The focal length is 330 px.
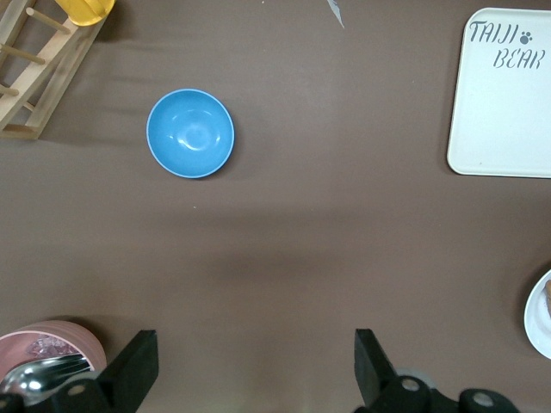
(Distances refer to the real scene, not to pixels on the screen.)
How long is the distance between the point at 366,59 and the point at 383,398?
553 mm

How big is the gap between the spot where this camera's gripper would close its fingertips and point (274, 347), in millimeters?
523

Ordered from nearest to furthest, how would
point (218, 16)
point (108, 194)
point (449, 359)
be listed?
point (218, 16)
point (108, 194)
point (449, 359)

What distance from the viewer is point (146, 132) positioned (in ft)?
1.69

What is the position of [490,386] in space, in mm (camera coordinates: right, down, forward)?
(429, 357, 668)

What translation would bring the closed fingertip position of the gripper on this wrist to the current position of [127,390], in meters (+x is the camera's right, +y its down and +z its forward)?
(-0.045, 0.004, -0.043)

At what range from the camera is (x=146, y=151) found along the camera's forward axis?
0.57 metres

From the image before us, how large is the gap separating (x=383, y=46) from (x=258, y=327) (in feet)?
1.78

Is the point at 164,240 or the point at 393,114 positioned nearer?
the point at 393,114

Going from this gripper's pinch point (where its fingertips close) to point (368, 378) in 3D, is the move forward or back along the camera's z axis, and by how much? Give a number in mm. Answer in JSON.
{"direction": "back", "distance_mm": 39}

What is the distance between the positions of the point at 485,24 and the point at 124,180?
0.65m

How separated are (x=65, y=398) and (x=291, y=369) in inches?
24.42

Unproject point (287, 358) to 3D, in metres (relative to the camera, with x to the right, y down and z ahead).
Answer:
(0.017, 0.290, 0.651)

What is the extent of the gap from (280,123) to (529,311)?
0.56 metres

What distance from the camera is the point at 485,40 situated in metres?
0.54

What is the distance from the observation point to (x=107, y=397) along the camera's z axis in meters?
0.11

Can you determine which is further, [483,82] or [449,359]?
[449,359]

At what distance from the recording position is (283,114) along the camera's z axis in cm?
56.2

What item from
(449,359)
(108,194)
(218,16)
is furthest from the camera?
(449,359)

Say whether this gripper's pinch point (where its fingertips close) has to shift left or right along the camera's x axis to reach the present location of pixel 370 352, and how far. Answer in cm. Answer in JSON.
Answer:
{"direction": "right", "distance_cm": 4.5}

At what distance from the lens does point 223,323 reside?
635 millimetres

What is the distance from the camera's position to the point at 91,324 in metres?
0.63

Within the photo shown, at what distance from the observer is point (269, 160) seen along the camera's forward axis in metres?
0.58

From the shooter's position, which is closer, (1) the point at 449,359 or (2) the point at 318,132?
(2) the point at 318,132

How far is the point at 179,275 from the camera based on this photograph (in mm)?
615

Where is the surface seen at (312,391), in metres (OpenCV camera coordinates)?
(0.070, 0.363, 0.666)

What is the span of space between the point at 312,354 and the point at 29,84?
0.65m
